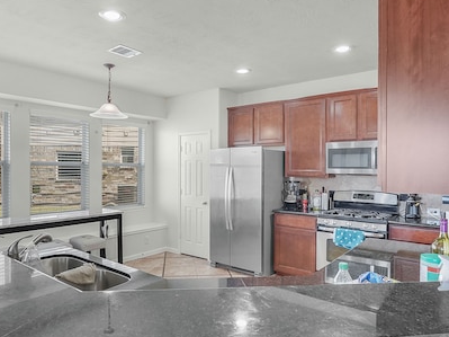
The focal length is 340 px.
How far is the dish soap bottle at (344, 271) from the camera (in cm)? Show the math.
Endpoints: (343, 261), (343, 283)
True size ≈ 10.3 cm
Apparent size = 283 − 261 = 22 px
Distance = focal length × true size / apparent size = 340 × 10.3 / 22 = 159.2 cm
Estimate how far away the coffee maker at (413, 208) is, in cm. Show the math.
Endpoints: (413, 193), (412, 219)
True size ≈ 28.7 cm
Apparent size = √((413 − 412)² + (219 − 193)²) = 26 px
Distance = focal length × true size / apparent size = 340 × 28.7 / 26 = 375.3 cm
